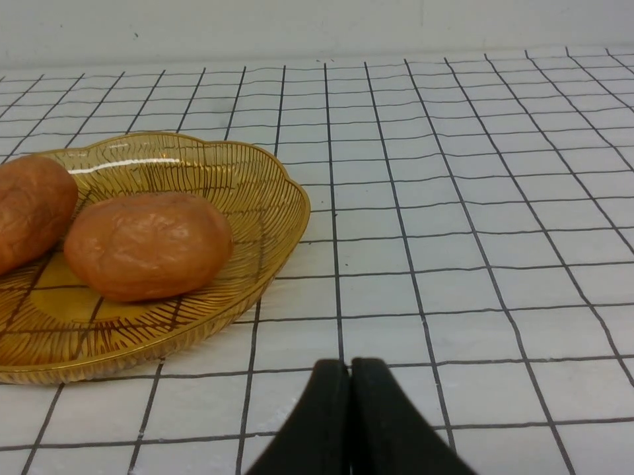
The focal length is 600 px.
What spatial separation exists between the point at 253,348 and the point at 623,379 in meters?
0.193

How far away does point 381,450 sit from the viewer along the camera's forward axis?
8.2 centimetres

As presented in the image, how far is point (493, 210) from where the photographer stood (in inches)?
17.31

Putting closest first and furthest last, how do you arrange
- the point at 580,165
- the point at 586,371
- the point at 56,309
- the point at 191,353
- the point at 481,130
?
the point at 586,371
the point at 191,353
the point at 56,309
the point at 580,165
the point at 481,130

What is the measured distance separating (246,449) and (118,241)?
0.132 meters

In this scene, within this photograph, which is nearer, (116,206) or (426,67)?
(116,206)

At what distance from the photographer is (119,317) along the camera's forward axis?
35.7cm

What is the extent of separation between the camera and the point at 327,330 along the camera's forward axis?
340 millimetres

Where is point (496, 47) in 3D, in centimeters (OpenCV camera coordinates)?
(22.2, -23.5, 74.3)

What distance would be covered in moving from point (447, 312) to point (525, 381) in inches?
2.45

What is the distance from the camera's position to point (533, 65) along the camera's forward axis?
0.692 meters

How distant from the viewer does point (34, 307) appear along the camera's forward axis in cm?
36.8

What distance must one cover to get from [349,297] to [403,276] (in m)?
0.040

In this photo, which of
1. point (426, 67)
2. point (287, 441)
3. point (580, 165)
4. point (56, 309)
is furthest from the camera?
point (426, 67)

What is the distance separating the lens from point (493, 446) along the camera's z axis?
0.890ft

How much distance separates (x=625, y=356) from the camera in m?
0.313

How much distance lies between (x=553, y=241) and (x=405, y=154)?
0.164 m

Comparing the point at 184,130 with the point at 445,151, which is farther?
the point at 184,130

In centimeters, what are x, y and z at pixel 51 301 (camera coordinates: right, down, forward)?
(-16.3, 3.9, 37.3)

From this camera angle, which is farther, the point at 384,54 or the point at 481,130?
the point at 384,54

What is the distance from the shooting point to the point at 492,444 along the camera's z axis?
0.893 feet

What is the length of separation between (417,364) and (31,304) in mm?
235

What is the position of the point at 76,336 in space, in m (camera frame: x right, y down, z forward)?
(-0.137, 0.057, 0.345)
